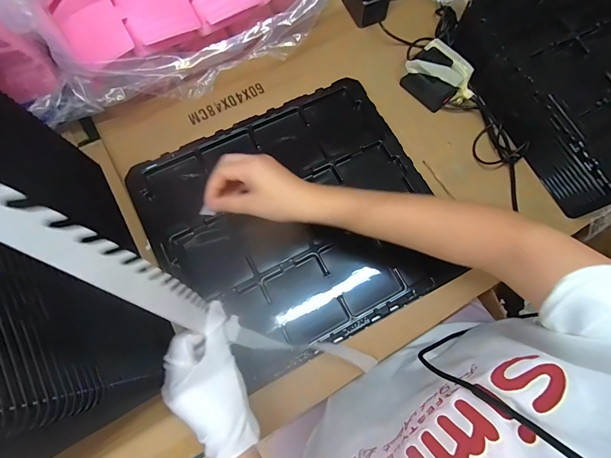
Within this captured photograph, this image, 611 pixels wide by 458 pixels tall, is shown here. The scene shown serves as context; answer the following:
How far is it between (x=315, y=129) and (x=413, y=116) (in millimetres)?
148

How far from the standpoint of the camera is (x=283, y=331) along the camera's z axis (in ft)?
1.455

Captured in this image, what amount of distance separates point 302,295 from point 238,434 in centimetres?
17.0

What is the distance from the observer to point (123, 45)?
0.409 m

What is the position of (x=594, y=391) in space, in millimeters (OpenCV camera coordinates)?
(190, 107, 226)

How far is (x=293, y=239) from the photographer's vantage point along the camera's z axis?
481 mm

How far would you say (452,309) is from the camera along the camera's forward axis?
518 millimetres

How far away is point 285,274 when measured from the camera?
464 millimetres

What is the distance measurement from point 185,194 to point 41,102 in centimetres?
21.1

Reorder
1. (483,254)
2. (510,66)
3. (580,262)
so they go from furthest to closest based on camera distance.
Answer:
(510,66) → (483,254) → (580,262)

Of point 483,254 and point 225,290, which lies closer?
point 483,254

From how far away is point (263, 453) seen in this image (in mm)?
555

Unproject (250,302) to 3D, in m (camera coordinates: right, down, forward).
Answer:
(-0.068, 0.093, 0.450)

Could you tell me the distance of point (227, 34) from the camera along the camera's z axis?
1.781 ft

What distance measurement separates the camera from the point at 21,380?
20.5 centimetres

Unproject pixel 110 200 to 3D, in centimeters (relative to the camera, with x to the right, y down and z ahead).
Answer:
(-26.8, -4.0, 49.5)

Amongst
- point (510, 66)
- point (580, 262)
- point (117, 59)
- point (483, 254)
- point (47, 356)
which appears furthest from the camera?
point (510, 66)

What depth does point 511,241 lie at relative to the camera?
0.345m

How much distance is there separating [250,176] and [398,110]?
10.75 inches

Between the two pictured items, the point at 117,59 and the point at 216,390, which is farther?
the point at 117,59

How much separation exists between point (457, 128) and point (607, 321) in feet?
1.163

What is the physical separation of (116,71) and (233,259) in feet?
0.859

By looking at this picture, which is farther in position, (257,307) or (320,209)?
(257,307)
